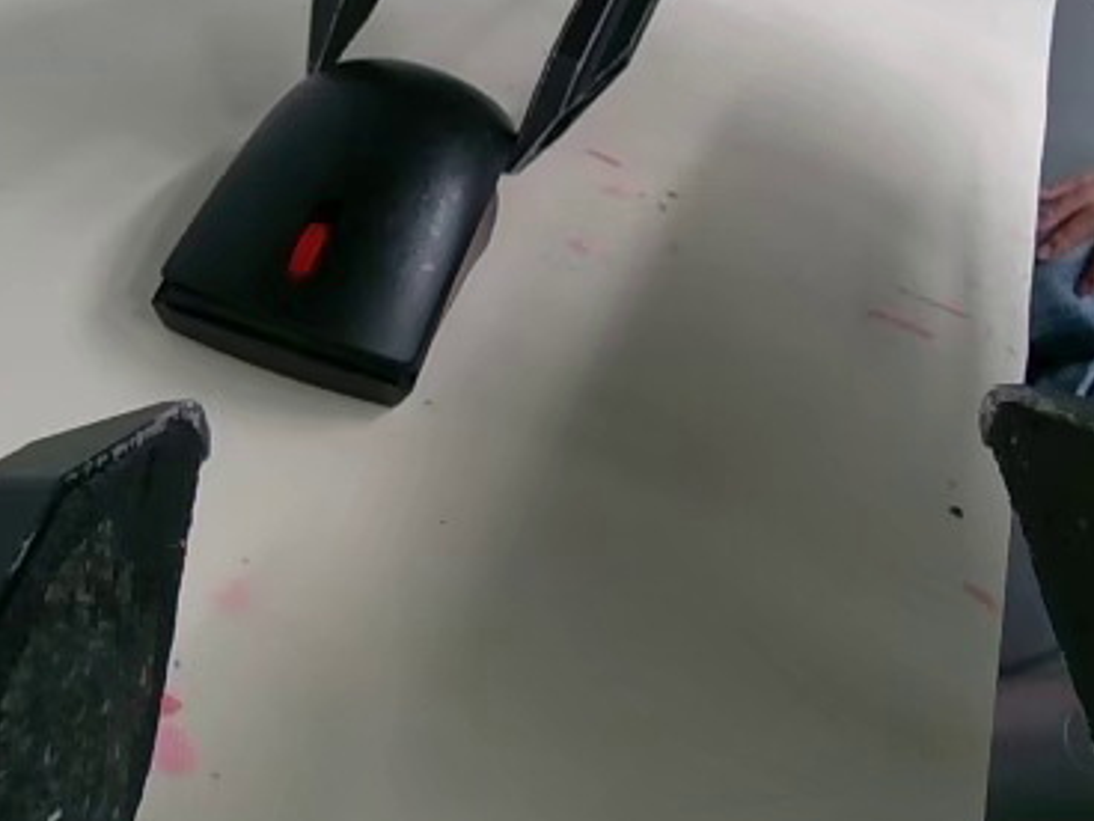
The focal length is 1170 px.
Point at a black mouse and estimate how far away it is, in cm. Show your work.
Location: (319, 266)
Endpoints: (233, 165), (463, 276)
Span in the image = √((463 - 233)² + (276 - 165)²) = 255 px
Physical span ≈ 6.0 cm
Distance from the camera = focal length × physical span / span in the image = 1170 × 6.0 / 255 = 27.5 cm
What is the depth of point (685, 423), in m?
0.269
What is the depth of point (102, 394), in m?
0.234
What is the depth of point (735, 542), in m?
0.241
